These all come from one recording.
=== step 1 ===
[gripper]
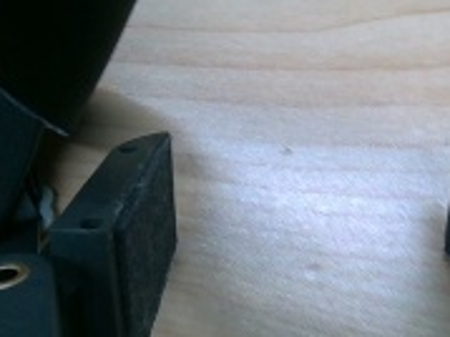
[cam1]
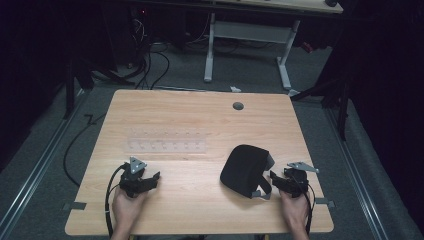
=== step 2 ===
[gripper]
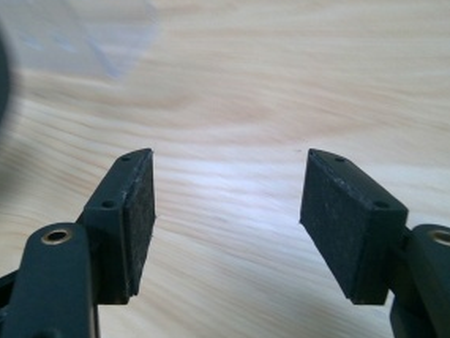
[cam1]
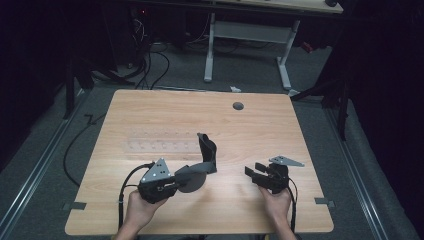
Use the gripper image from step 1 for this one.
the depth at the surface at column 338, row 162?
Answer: Looks like 12.1 cm.
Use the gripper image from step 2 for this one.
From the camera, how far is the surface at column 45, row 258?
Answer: The surface at column 45, row 258 sits about 6.1 cm away.
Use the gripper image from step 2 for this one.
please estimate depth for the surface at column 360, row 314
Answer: 13.0 cm, roughly.
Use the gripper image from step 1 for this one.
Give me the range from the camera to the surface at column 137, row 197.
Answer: The depth is 7.9 cm.
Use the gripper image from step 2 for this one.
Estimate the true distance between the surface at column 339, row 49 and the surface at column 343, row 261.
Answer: Close to 15.6 cm.
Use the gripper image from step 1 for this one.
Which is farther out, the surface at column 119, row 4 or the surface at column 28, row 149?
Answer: The surface at column 28, row 149 is deeper.
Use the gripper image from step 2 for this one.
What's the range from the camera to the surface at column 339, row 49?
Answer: Close to 20.6 cm.
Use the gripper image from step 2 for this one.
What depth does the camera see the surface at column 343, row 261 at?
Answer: Estimated at 8.6 cm.
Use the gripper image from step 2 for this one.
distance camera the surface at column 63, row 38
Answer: Approximately 22.8 cm.
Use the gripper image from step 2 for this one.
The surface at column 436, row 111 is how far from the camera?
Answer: Depth: 16.8 cm.
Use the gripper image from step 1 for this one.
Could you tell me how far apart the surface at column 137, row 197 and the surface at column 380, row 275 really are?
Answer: 5.6 cm
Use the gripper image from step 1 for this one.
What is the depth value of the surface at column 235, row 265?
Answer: About 11.4 cm from the camera.
